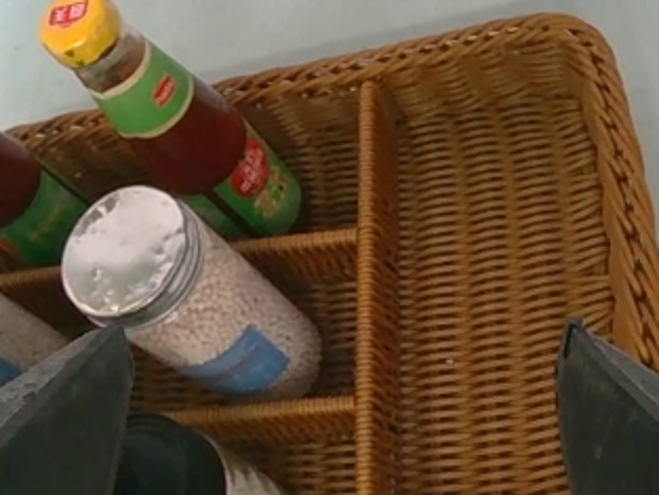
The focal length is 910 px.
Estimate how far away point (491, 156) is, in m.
0.493
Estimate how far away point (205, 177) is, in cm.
43.6
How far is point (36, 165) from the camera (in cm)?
48.6
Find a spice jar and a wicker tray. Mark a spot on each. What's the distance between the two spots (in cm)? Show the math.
Spice jar: pixel (158, 281), depth ~ 34.8 cm
Wicker tray: pixel (455, 142), depth ~ 50.3 cm
Offset across the image ~ 15.0 cm
Depth offset = 50.3 - 34.8 = 15.5 cm
Straight-line distance = sqrt(offset across the image**2 + depth offset**2) = sqrt(15.0**2 + 15.5**2) = 21.6 cm
